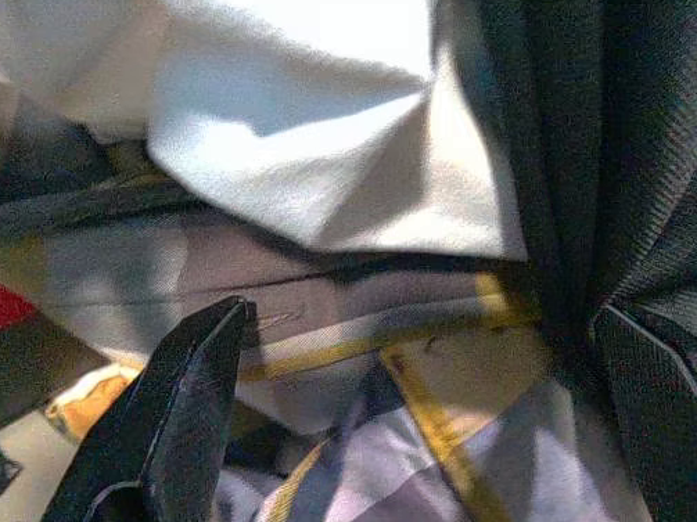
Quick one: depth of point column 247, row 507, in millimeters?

129 mm

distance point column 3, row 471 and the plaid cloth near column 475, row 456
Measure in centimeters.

75.0 cm

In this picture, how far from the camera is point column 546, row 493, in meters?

0.118 m

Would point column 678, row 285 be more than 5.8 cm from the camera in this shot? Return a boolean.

true

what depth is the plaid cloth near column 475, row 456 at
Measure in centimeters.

11.8 cm

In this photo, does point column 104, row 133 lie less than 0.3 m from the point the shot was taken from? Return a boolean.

true

